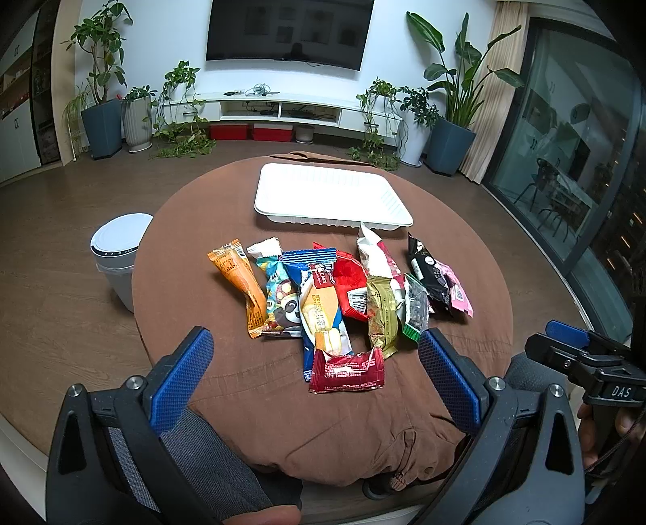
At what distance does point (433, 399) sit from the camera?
269 mm

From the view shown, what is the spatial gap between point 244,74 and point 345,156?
1328 mm

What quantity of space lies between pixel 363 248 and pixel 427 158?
8.718ft

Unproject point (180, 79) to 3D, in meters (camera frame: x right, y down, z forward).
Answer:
(-1.226, -1.630, 1.564)

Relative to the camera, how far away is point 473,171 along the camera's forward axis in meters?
2.50

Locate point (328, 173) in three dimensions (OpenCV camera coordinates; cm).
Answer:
(3.1, -22.4, 61.7)

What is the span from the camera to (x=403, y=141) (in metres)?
2.33

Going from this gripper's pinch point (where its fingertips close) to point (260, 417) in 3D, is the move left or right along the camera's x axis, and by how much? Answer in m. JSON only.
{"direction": "left", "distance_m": 0.062}

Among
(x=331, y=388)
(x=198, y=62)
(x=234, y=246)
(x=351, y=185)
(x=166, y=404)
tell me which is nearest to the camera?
(x=166, y=404)

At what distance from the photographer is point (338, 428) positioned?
0.23 meters

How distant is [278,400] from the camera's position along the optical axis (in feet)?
0.82

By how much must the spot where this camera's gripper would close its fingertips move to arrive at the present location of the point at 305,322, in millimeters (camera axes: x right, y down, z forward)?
(-12, 35, 144)

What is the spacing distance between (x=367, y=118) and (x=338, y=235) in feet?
7.11

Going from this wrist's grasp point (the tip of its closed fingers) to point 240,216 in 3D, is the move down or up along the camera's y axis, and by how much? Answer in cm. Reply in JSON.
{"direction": "up", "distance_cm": 12.3}

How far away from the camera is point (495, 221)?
1.96 m

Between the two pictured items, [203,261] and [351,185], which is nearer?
[203,261]

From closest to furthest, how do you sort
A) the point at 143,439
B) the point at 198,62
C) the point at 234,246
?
the point at 143,439, the point at 234,246, the point at 198,62

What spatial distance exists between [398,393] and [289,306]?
0.586 feet

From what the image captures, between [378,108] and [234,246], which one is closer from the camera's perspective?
[234,246]

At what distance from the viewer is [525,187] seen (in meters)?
2.19

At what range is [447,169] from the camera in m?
2.43

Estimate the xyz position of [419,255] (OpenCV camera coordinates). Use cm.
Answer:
(17.7, -0.8, 40.8)

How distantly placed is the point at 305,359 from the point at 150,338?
0.21m

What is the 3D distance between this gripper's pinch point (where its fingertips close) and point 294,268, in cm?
17.7

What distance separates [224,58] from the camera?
5.274 feet

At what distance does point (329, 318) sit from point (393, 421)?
153 millimetres

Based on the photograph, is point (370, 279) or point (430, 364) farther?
point (370, 279)
